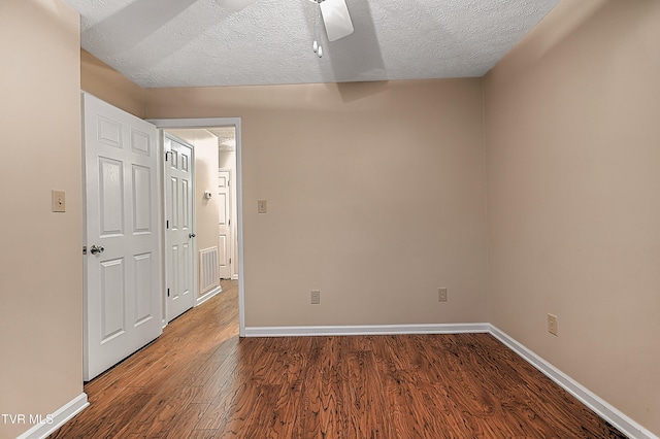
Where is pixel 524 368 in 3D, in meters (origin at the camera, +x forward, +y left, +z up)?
(2.44, -1.36, -1.05)

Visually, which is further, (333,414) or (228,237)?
(228,237)

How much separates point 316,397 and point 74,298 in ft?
5.03

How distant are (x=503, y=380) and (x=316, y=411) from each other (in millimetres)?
1252

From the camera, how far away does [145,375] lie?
2.46 m

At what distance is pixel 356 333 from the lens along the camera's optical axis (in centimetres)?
326

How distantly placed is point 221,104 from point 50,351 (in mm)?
2354

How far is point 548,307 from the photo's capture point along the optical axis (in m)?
2.34

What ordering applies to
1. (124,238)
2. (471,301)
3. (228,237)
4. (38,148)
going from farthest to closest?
(228,237) > (471,301) > (124,238) > (38,148)

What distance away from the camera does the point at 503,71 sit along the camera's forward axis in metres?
2.84

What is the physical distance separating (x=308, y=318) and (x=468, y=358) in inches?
55.5

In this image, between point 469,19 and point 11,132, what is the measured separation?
2624 mm

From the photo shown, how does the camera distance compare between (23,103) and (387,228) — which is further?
(387,228)

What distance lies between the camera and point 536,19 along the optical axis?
7.47 feet

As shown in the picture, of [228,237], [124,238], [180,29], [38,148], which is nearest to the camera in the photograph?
[38,148]

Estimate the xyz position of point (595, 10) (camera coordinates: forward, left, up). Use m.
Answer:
(1.86, -1.42, 1.12)

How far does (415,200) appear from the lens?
3.27 meters

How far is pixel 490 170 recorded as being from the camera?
3.15 meters

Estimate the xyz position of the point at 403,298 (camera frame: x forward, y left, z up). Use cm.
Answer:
(327, -69, -74)

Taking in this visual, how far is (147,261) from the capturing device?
3.08 m

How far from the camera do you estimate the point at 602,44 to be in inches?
71.7

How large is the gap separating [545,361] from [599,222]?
1064 millimetres

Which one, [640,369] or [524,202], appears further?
[524,202]
